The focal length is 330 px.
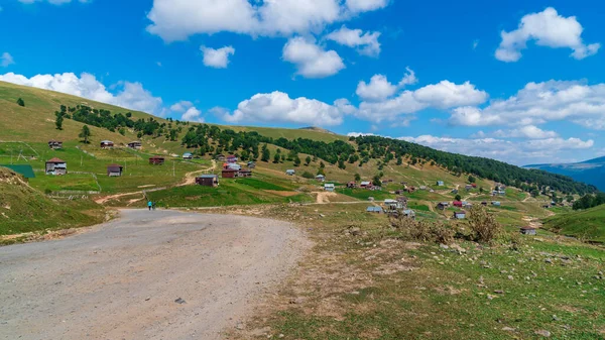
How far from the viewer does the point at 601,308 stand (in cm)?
1504

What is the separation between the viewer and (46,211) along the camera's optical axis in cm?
4175

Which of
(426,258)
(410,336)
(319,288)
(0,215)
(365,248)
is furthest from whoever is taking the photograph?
(0,215)

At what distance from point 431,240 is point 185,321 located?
70.7 ft

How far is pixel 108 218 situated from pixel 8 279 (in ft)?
115

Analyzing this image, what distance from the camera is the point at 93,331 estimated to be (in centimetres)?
1348

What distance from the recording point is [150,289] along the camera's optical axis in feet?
61.6

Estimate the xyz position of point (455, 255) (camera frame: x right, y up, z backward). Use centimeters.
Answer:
(1131, -634, -2466)

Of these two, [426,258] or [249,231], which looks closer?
[426,258]

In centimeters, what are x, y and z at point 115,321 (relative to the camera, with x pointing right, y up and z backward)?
(-813, -657, -1448)

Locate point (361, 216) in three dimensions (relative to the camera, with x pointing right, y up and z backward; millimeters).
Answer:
(12032, -9461, -67938)

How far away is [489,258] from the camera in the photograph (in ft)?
79.0

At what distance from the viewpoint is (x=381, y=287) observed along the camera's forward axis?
18.8m

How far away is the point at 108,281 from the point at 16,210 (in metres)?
27.8

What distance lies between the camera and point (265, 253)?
28.7 meters

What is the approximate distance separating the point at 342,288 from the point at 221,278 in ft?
24.9

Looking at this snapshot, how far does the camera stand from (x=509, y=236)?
31.0 m

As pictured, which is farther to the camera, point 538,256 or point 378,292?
point 538,256

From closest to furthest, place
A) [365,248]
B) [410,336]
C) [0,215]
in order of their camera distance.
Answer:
[410,336]
[365,248]
[0,215]

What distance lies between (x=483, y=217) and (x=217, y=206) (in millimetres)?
59809

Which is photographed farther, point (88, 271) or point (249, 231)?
point (249, 231)

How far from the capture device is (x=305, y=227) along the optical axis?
47375 mm

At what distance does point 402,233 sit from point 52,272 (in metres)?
27.6
